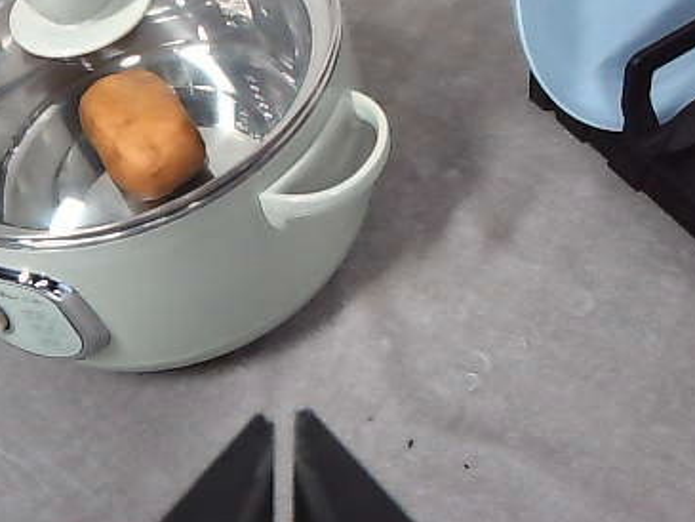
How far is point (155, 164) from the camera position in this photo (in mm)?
437

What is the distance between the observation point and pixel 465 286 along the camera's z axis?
1.563 feet

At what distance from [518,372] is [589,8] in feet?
0.65

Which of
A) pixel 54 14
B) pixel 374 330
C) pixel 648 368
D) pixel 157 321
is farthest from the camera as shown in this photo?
pixel 374 330

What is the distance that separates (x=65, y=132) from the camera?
51.3 cm

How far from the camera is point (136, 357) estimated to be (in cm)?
42.5

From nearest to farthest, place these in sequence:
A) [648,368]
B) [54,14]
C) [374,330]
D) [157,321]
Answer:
1. [54,14]
2. [157,321]
3. [648,368]
4. [374,330]

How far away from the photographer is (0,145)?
0.48 meters

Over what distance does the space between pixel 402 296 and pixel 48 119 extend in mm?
238

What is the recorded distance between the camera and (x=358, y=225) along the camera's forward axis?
0.46 m

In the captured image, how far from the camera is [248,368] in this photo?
465mm

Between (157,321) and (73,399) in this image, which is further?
(73,399)

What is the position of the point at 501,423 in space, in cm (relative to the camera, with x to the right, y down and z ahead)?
(7.5, 7.9, 43.0)

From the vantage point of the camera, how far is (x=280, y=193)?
380 millimetres

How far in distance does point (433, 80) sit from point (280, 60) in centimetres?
12.9

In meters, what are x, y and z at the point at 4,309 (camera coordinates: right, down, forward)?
(-0.162, 0.023, 0.397)

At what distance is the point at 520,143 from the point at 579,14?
86mm

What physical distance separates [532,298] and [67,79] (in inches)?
11.77

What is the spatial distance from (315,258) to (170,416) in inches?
4.61

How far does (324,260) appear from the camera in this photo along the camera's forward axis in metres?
0.44

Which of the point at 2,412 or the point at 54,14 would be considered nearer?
the point at 54,14

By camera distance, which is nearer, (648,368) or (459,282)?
(648,368)

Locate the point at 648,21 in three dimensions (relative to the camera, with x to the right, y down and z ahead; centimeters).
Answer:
(16.5, -13.2, 48.9)
